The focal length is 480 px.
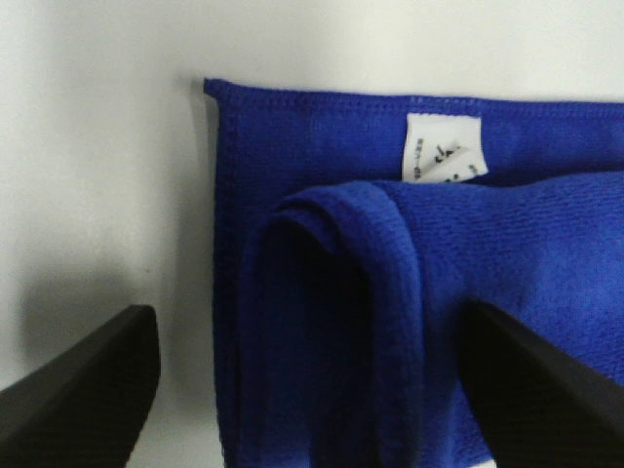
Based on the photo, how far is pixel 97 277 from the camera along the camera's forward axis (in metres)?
0.131

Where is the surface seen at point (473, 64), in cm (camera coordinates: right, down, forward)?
(5.3, -4.8, 15.6)

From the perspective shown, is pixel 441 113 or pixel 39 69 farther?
pixel 441 113

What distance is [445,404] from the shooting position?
0.118 meters

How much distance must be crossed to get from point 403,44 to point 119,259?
0.106 metres

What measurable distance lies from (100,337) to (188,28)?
82 millimetres

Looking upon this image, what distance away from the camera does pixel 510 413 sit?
3.86 inches

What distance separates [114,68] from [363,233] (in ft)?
0.259

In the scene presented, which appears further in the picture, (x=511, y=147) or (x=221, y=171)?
(x=511, y=147)

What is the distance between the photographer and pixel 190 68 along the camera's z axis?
13.1cm

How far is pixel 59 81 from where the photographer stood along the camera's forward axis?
0.408 feet

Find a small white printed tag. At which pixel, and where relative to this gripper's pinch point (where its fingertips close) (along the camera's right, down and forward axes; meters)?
(444, 148), offset (0.041, -0.051, 0.026)

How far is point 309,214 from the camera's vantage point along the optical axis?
0.107 meters

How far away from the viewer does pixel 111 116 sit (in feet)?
0.422

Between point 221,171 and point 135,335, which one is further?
point 221,171

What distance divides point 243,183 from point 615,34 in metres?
0.144

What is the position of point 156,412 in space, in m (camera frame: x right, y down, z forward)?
(-0.043, 0.057, 0.137)

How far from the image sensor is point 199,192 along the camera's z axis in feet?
0.447
